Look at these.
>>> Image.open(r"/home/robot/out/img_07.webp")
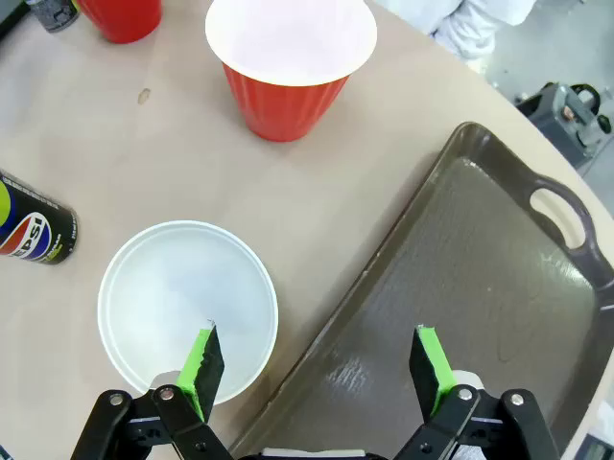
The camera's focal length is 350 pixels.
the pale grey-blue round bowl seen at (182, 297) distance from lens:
24.0 cm.
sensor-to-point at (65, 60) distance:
26.1 cm.
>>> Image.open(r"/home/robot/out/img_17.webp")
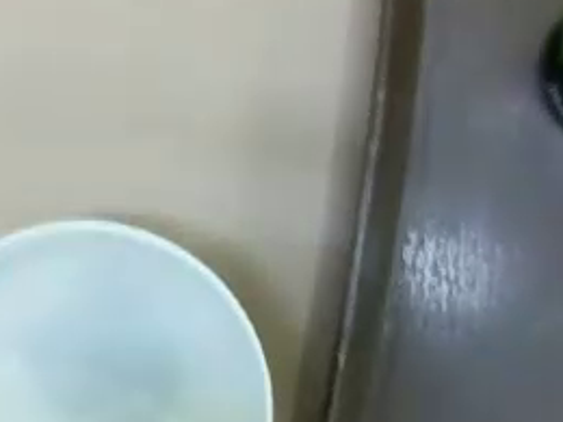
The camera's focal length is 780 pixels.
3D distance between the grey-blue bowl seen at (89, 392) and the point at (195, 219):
7.3 cm.
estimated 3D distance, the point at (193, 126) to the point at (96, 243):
5.6 cm.
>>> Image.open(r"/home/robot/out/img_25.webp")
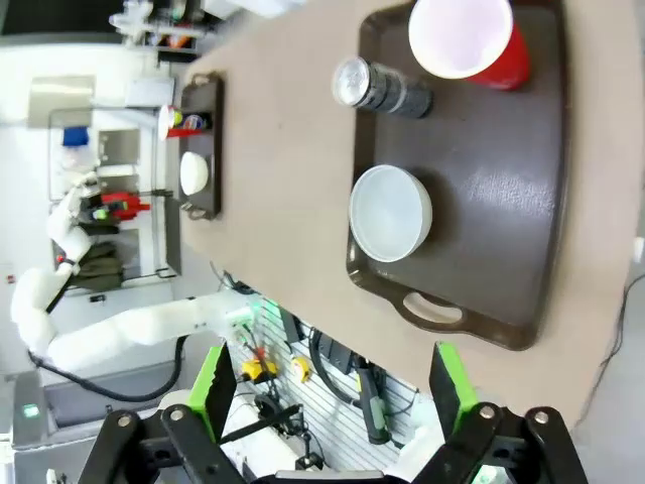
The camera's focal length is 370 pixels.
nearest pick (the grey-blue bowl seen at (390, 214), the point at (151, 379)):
The grey-blue bowl seen at (390, 214).
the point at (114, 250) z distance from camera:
396.2 cm.
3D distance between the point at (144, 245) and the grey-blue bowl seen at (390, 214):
451.7 cm.
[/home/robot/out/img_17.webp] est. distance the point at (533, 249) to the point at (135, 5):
16.5 cm.
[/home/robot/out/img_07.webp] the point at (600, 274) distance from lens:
26.8 cm.
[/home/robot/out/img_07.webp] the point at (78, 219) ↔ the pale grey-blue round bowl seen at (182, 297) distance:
11.2 cm.
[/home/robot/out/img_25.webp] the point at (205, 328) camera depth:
107.5 cm.
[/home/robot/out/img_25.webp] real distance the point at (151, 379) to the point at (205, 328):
442.5 cm.
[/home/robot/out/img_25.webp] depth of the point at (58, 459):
260.2 cm.
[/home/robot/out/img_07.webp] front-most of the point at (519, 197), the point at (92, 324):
The point at (92, 324).
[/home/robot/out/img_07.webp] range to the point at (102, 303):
19.0 cm.
